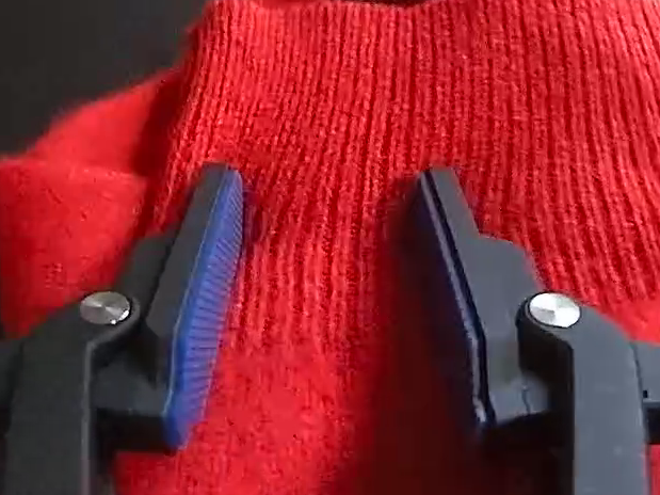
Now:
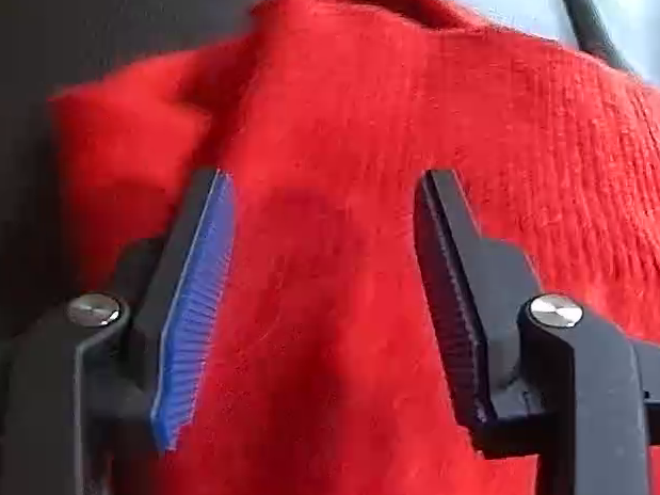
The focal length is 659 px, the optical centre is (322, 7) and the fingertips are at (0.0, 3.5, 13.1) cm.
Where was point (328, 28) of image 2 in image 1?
[280, 36]
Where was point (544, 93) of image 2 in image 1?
[565, 48]
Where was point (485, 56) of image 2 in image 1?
[483, 21]
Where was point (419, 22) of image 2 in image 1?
[395, 2]
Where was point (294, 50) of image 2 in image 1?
[241, 68]
